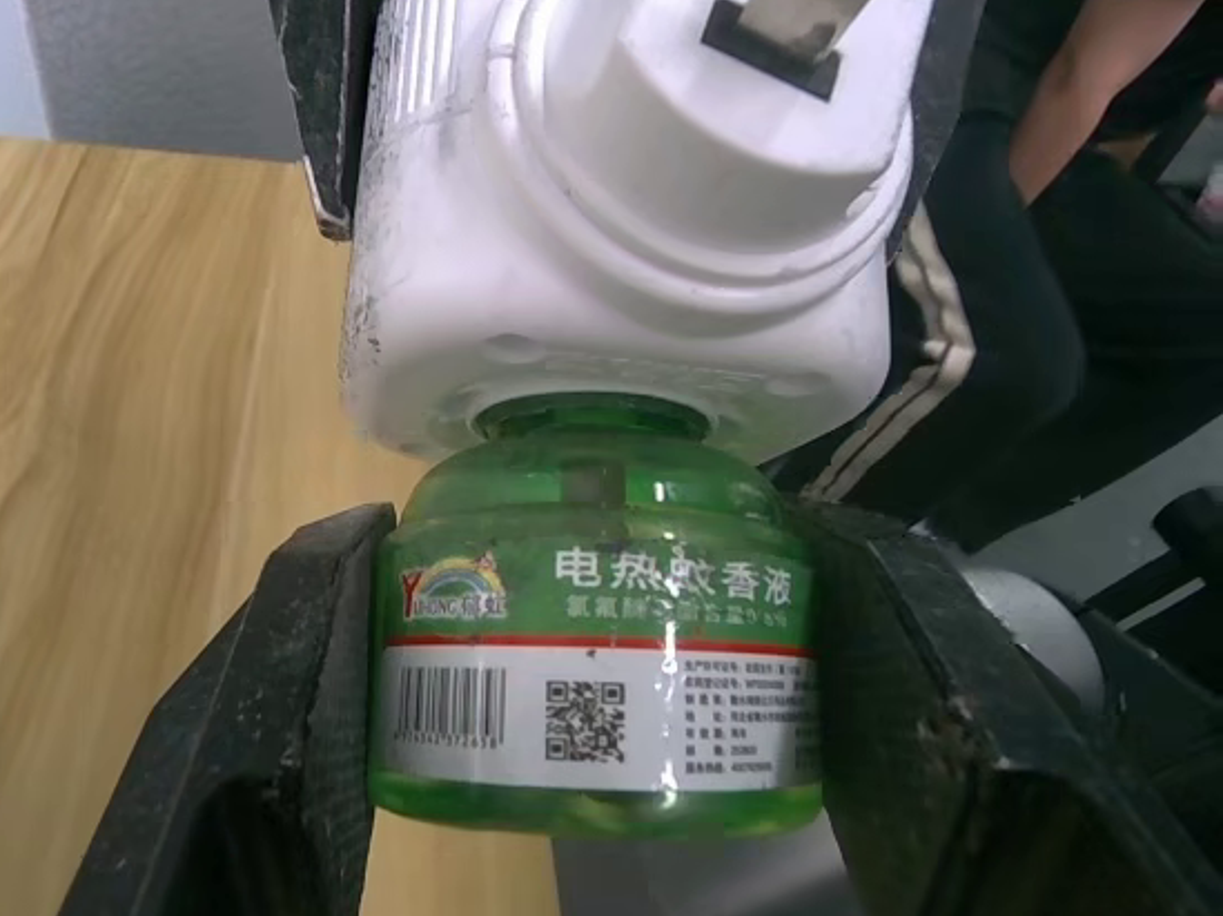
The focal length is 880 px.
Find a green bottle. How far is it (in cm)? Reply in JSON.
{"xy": [595, 578], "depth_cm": 7.2}
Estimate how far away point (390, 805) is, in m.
0.077
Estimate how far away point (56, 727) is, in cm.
23.9
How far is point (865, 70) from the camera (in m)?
0.064
